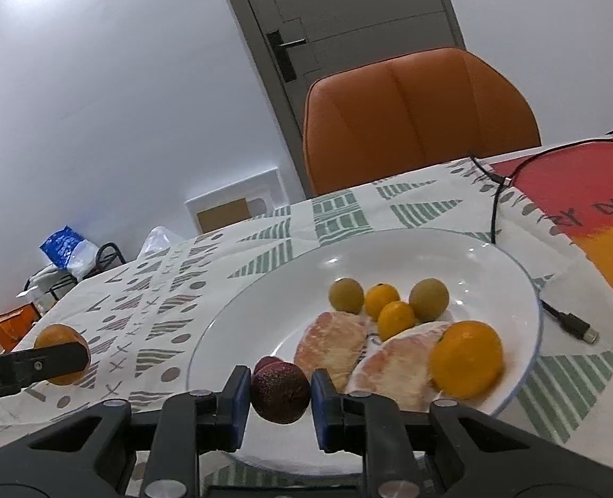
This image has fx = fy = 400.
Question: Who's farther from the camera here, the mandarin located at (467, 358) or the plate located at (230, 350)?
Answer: plate

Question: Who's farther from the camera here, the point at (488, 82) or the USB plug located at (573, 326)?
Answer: point at (488, 82)

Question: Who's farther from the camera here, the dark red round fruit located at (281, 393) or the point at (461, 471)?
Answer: dark red round fruit located at (281, 393)

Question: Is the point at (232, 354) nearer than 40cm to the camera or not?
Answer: yep

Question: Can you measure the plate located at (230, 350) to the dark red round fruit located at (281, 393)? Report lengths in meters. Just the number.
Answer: 0.140

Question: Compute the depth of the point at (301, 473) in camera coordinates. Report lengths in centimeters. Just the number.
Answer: 13.7

